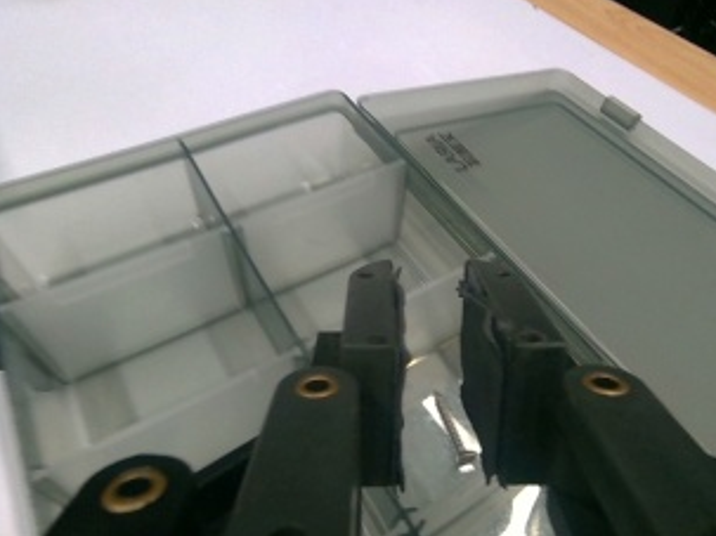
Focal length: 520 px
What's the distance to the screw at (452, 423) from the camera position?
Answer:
163 mm
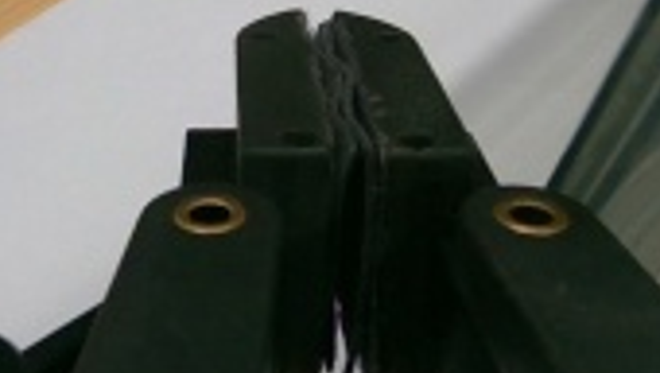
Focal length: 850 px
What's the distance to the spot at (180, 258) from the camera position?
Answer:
71 mm
